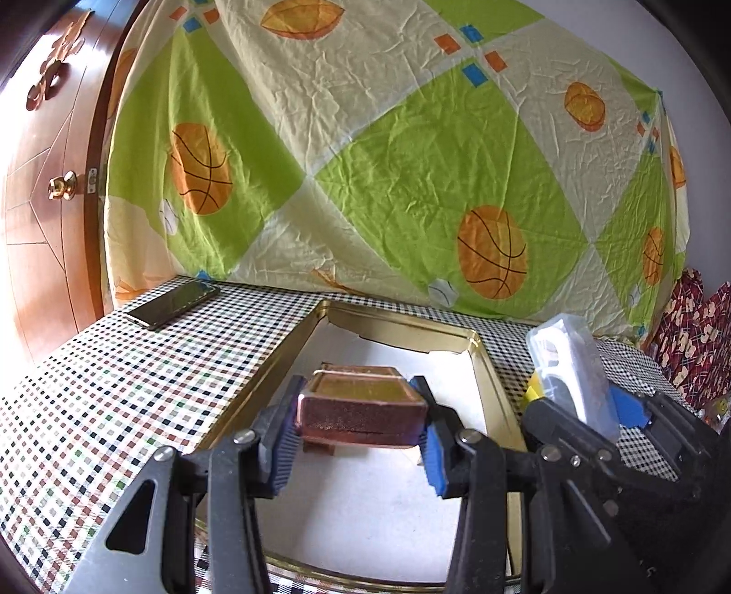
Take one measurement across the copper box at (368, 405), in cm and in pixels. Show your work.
Physical size: about 4.2 cm
Edge pixels: (297, 402), (428, 409)
Size in the image = sqrt((428 - 297)^2 + (409 - 402)^2) = 131 px
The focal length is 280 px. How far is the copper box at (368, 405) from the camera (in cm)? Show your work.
Depth = focal length * physical size / size in the image = 280 * 4.2 / 131 = 9.0 cm
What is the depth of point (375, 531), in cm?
12.9
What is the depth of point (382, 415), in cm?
8.3
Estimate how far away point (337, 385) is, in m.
0.099
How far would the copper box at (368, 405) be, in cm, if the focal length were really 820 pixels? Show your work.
Depth = focal length * physical size / size in the image = 820 * 4.2 / 131 = 26.3 cm
